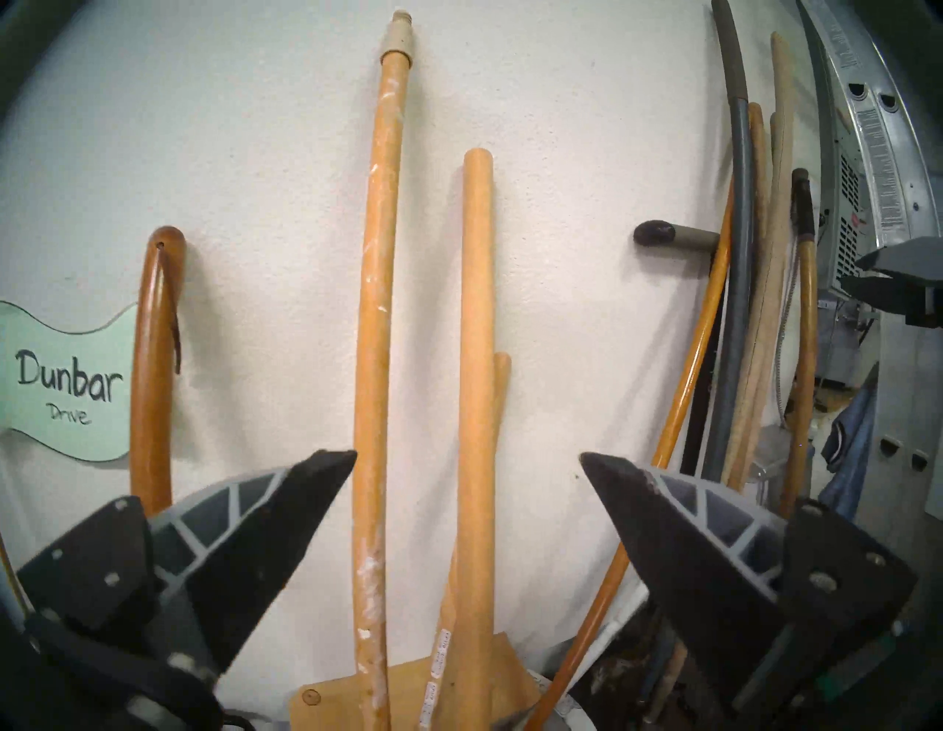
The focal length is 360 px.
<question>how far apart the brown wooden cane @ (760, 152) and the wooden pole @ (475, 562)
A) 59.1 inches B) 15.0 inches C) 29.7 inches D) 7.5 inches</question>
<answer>C)</answer>
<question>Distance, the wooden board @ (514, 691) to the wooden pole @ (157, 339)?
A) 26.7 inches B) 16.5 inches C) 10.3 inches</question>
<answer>A)</answer>
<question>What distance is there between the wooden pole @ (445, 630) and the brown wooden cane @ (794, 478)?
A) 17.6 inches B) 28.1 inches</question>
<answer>B)</answer>
